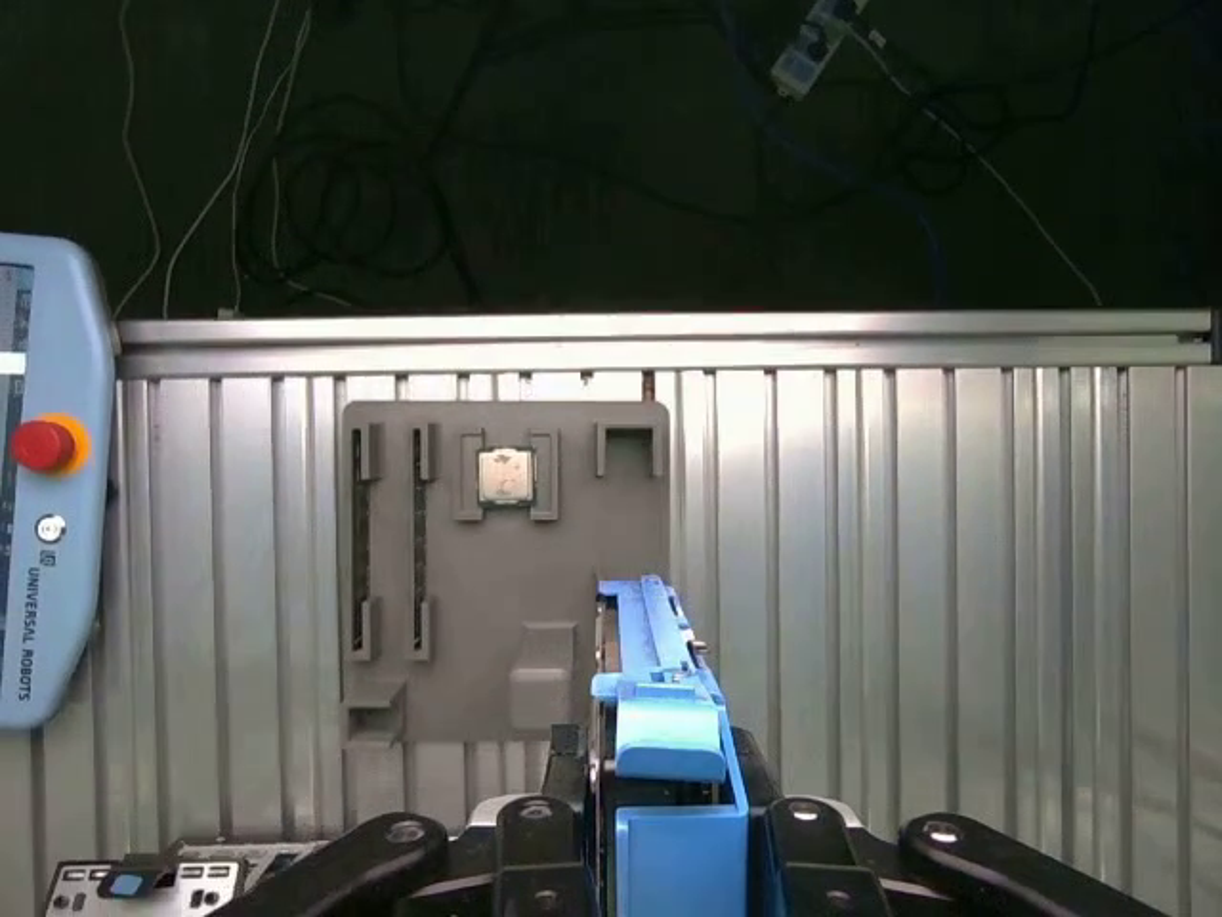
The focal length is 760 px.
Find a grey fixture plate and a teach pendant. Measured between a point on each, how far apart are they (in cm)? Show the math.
Grey fixture plate: pixel (430, 660), depth ≈ 47.6 cm
Teach pendant: pixel (37, 516), depth ≈ 44.4 cm
Gap in the image plane ≈ 24.5 cm
Depth gap = 47.6 - 44.4 = 3.2 cm
Total distance = √(gap in the image plane² + depth gap²) = √(24.5² + 3.2²) = 24.7 cm
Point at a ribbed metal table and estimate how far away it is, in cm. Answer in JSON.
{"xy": [919, 574], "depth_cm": 49.9}
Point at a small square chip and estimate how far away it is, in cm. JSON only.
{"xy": [508, 474], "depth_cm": 46.8}
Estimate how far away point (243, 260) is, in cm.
130.1
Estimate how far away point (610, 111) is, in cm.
131.0
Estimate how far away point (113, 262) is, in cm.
129.6
